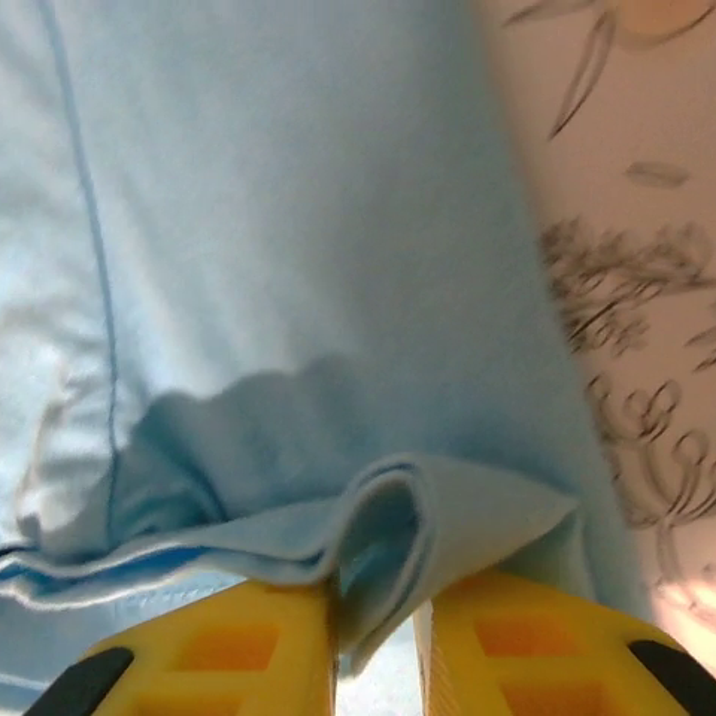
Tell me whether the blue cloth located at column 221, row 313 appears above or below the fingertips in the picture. above
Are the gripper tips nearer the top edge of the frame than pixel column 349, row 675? yes
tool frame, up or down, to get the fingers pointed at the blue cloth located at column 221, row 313 up
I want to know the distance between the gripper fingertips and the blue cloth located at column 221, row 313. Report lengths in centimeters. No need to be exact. 5
